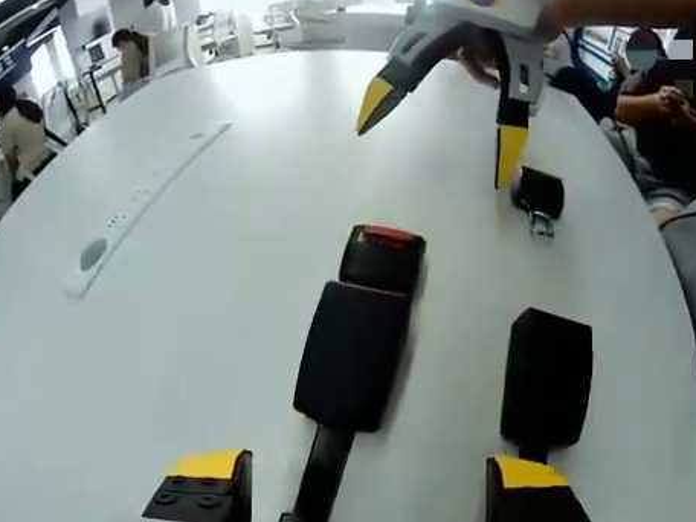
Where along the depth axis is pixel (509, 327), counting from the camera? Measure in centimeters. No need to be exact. 19 cm
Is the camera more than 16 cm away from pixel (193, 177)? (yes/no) yes
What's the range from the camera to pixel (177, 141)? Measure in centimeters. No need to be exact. 38 cm
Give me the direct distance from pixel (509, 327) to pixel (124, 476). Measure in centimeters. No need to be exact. 26 cm
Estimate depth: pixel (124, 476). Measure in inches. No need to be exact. 5 in
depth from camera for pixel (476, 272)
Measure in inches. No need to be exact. 8 in
